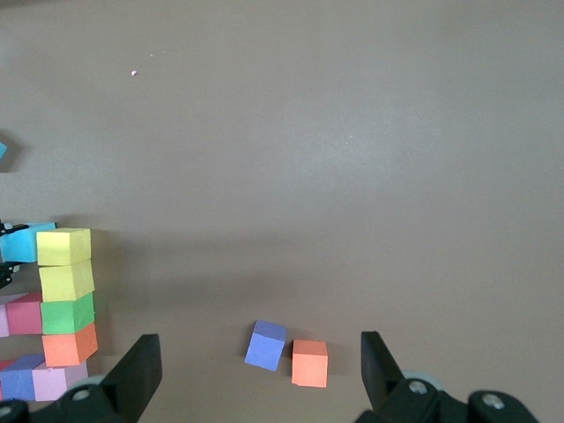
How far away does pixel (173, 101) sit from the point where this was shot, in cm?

Depth: 62.7 centimetres.

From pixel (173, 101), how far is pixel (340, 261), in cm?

Roughly 42.9 centimetres.

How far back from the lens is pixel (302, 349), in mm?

About 623 millimetres from the camera.

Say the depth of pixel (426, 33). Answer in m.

It's roughly 0.603 metres from the lens.

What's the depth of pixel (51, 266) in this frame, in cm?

Its depth is about 60.0 centimetres.

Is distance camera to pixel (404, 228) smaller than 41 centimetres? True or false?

False

